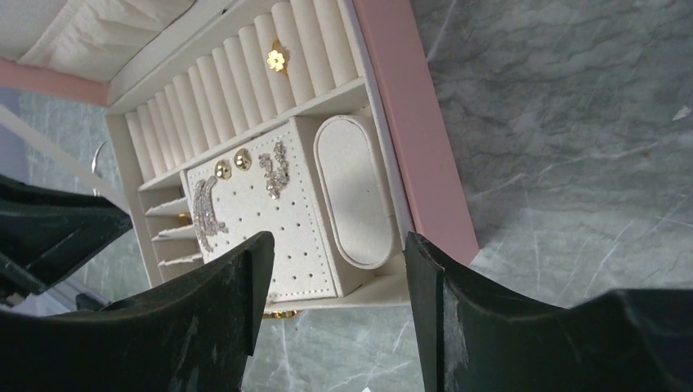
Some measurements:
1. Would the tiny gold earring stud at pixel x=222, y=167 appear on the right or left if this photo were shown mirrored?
Right.
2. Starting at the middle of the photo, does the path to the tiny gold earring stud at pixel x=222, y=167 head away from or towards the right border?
Away from.
